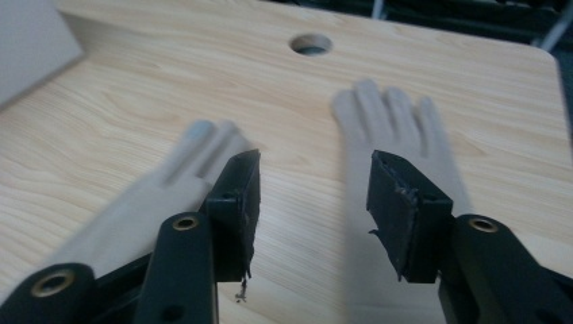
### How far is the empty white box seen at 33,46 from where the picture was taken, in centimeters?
29.4cm.

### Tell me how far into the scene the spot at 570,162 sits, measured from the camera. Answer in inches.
8.8in.

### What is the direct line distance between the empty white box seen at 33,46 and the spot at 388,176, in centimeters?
37.4cm.

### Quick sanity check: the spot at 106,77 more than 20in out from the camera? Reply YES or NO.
NO.

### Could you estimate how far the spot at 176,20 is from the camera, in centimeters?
39.2cm.

